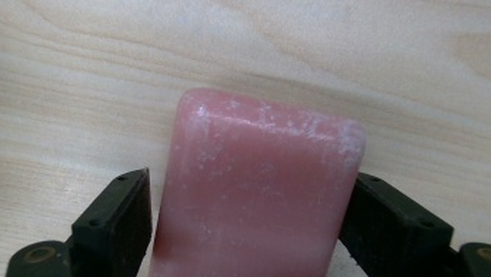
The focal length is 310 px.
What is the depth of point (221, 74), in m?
0.11
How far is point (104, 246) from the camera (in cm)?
6.7
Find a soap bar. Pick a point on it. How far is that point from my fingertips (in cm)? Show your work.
Where the fingertips would meet: at (240, 195), depth ≈ 11.2 cm
Soap bar: at (266, 156), depth ≈ 7.1 cm
Forward = object depth - fingertip depth = 7.1 - 11.2 = -4.1 cm
Right of the fingertips ≈ 0.3 cm
Down from the fingertips ≈ -1.2 cm
Straight-line distance = sqrt(forward^2 + right^2 + down^2) = sqrt((-4.1)^2 + 0.3^2 + (-1.2)^2) = 4.3 cm
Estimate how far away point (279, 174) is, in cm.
7.2
